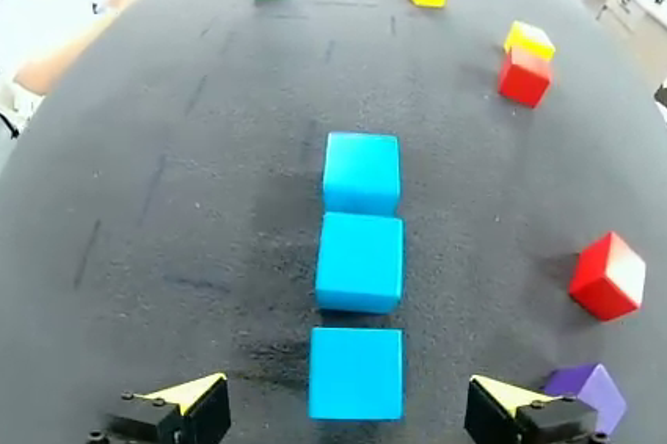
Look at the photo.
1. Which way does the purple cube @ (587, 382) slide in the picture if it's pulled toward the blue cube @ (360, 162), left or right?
left
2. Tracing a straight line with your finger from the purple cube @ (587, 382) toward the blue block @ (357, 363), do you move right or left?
left
